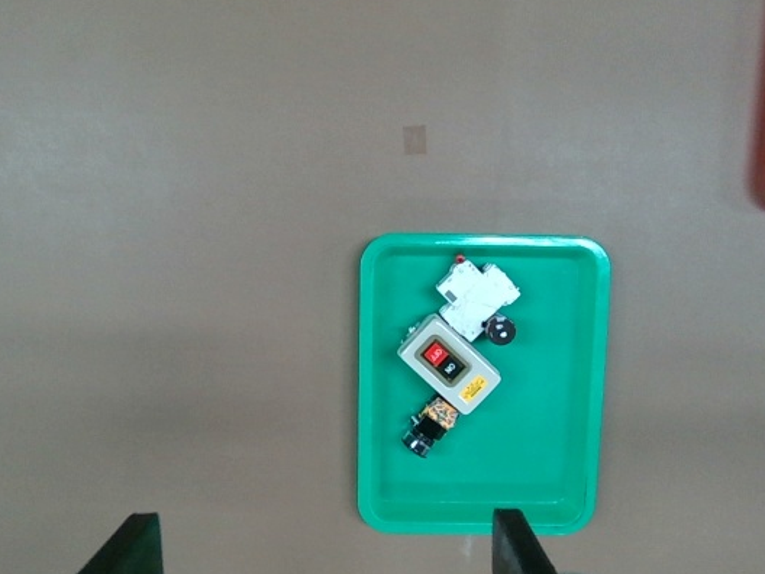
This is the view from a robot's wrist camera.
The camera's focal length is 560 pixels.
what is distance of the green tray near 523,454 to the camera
Approximately 63 centimeters.
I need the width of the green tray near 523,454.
Approximately 26 centimeters.
